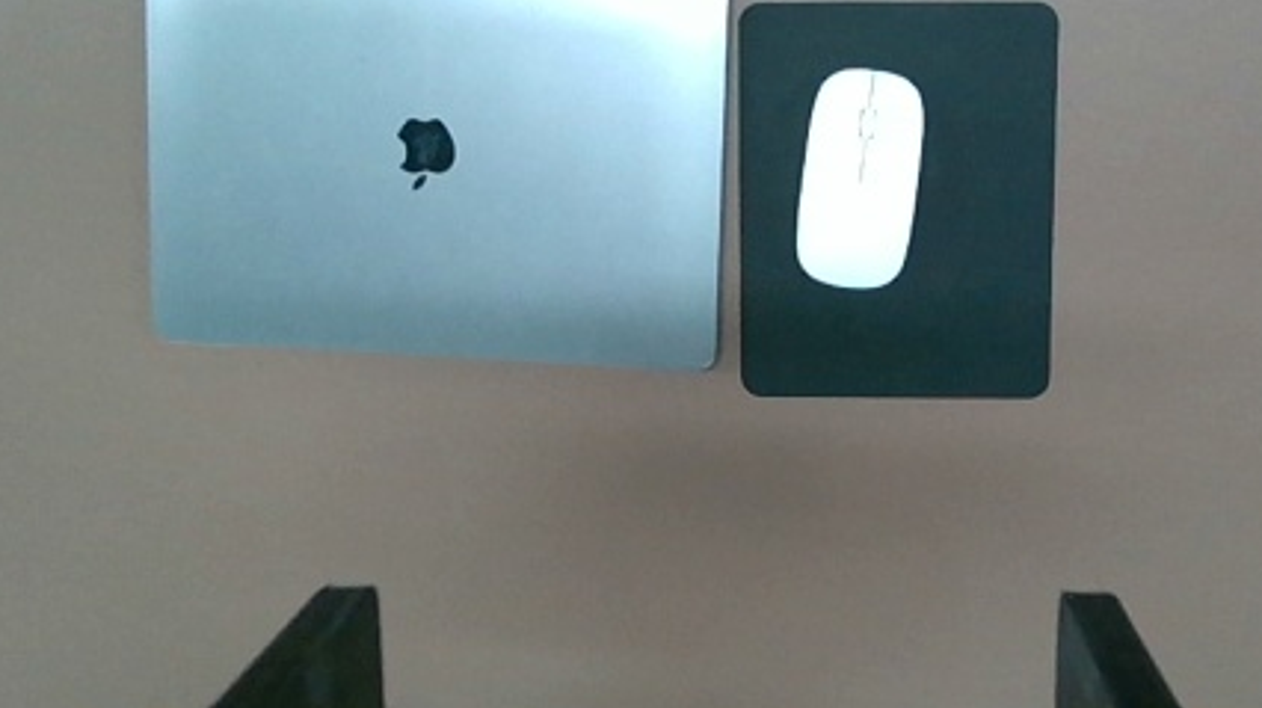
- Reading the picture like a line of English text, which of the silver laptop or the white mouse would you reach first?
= the silver laptop
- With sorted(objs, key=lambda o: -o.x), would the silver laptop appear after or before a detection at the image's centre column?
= after
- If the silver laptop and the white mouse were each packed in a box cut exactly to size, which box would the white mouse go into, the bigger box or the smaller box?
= the smaller box
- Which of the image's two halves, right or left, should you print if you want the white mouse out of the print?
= left
